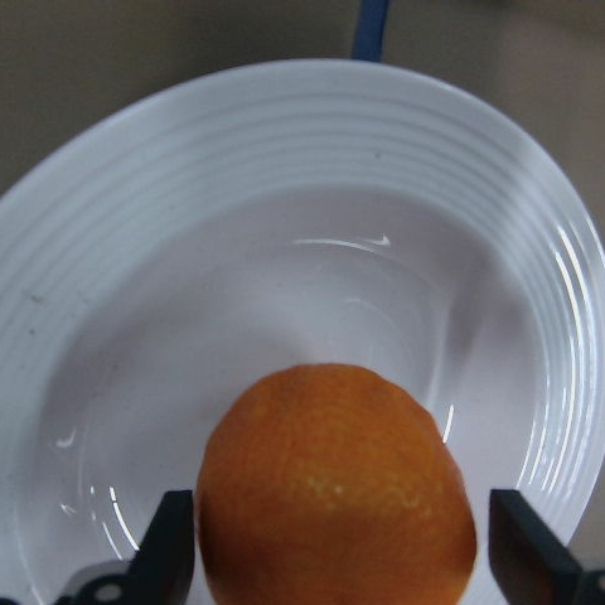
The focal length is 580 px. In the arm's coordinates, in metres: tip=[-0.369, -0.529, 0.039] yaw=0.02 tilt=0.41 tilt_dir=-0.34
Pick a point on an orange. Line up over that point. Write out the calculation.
Orange: at (332, 503)
Going straight down, the gripper lands at: (337, 514)
Offset right in the image ≈ -0.012 m
Offset up in the image ≈ 0.020 m
Image right, in the arm's axes = (cos(yaw), sin(yaw)) = (cos(0.02), sin(0.02)) = (1.000, 0.020)
Image up, in the arm's axes = (-sin(yaw), cos(yaw)) = (-0.020, 1.000)
Move = offset right × image right + offset up × image up = -0.012 × (1.000, 0.020) + 0.020 × (-0.020, 1.000) = (-0.012, 0.020) m
Goal = tip + move = (-0.369, -0.529) + (-0.012, 0.020) = (-0.381, -0.509) m
Distance to move = √((-0.012)² + 0.020²) = 0.023 m
Lined up already (within 0.02 m)? 0.023 ≥ 0.02, so no
